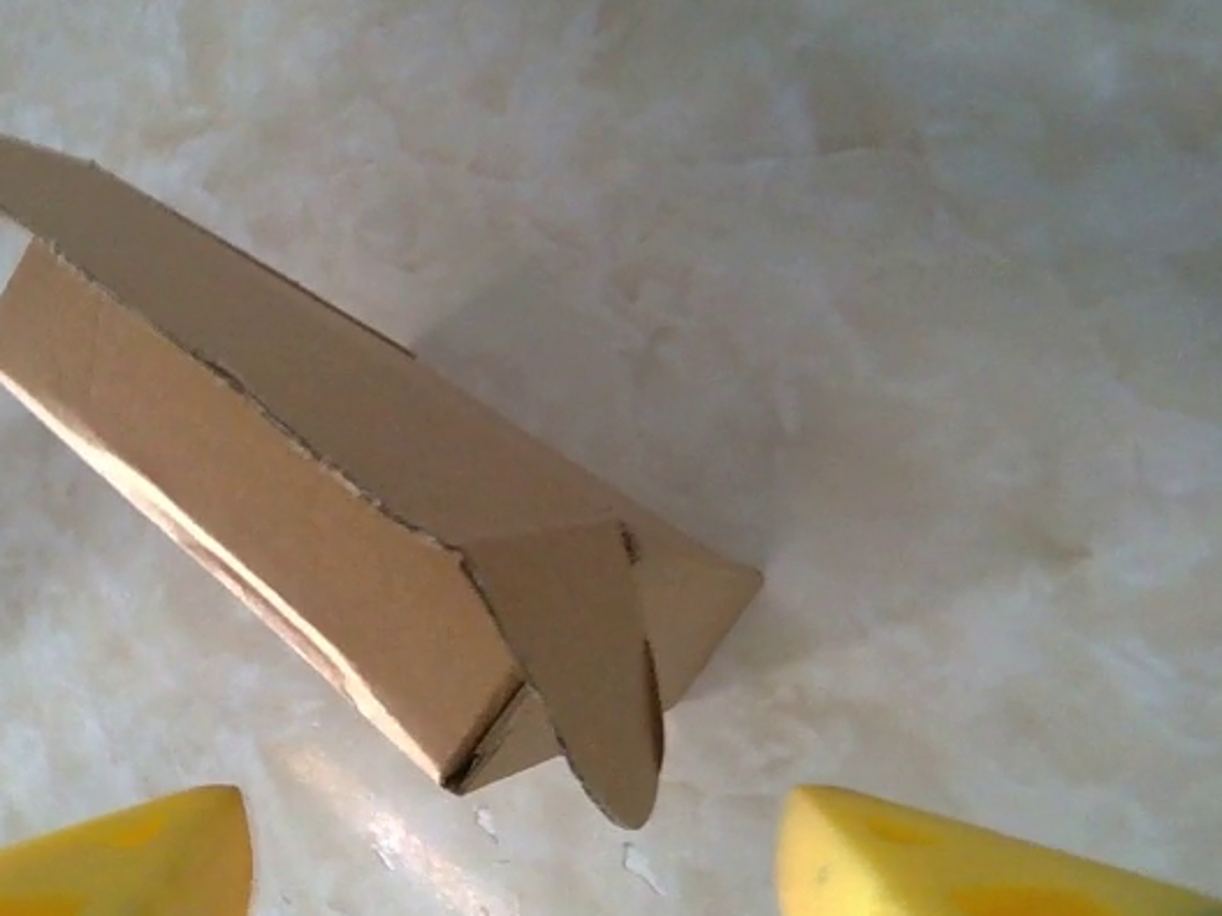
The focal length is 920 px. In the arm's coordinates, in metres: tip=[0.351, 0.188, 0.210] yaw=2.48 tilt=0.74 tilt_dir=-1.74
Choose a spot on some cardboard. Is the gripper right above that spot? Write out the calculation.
Cardboard: pixel (497, 606)
Spot straight below the gripper: (596, 797)
Error right in the image ≈ -0.003 m
Error up in the image ≈ 0.023 m
Image right, in the arm's axes = (cos(yaw), sin(yaw)) = (cos(2.48), sin(2.48)) = (-0.789, 0.614)
Image up, in the arm's axes = (-sin(yaw), cos(yaw)) = (-0.614, -0.789)
Move = error right × image right + error up × image up = -0.003 × (-0.789, 0.614) + 0.023 × (-0.614, -0.789) = (-0.012, -0.020) m
Target = tip + move = (0.351, 0.188) + (-0.012, -0.020) = (0.339, 0.168) m
Length of the move = √((-0.012)² + (-0.020)²) = 0.023 m
Lined up (within 0.02 m)? 0.023 ≥ 0.02, so no
